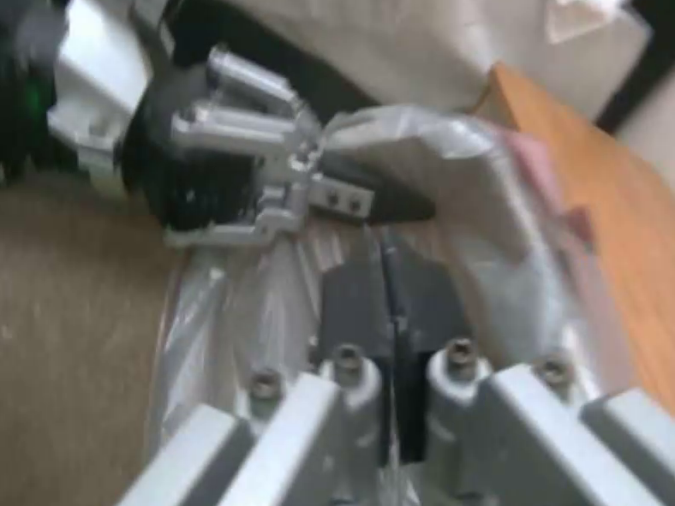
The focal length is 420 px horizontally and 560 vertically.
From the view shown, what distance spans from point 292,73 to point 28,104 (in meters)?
0.410

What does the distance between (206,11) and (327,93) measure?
0.177 meters

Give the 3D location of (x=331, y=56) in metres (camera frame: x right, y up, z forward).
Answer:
(-0.007, 0.194, 0.544)

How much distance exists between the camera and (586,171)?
0.450 m

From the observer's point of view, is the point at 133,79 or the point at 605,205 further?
the point at 605,205

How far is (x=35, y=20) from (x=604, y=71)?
0.654 metres

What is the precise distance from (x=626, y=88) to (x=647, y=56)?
0.134 ft

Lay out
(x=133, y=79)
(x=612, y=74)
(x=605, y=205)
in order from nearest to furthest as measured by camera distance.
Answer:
1. (x=133, y=79)
2. (x=605, y=205)
3. (x=612, y=74)

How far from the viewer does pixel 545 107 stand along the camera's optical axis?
0.484 meters

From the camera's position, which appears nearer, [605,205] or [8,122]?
[8,122]

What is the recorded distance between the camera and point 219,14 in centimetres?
52.6

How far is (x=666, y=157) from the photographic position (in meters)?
0.587

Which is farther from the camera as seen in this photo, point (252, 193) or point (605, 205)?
point (605, 205)

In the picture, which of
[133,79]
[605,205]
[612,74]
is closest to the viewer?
[133,79]

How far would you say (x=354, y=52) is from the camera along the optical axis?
0.529 meters

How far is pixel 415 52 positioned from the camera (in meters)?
0.533

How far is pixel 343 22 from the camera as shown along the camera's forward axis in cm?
49.5

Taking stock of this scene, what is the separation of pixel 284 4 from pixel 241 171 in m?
0.335

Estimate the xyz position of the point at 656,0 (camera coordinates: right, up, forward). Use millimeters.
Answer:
(442, 262, 558)

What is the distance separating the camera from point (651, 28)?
22.66 inches

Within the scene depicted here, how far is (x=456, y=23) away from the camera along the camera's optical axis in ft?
1.704

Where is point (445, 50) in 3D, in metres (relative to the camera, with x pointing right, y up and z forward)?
(0.141, 0.198, 0.534)

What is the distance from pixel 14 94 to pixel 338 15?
0.368 metres
